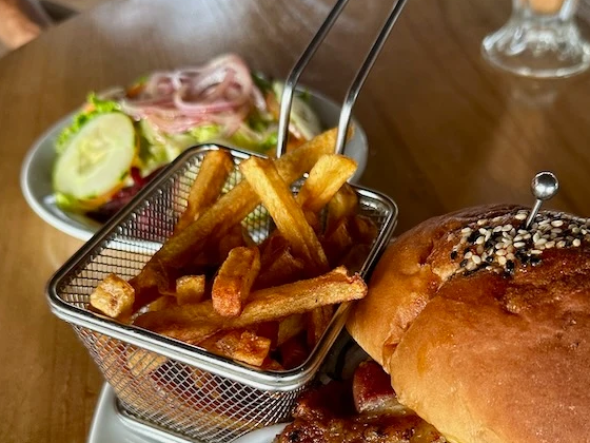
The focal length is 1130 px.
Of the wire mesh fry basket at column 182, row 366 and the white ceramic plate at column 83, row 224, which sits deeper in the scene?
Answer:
The white ceramic plate
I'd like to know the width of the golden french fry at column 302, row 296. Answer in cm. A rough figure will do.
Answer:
1cm
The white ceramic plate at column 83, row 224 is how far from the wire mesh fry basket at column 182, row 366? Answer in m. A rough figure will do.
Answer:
0.13m
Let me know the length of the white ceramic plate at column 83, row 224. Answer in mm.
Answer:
160mm
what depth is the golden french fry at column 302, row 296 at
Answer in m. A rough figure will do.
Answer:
0.38m
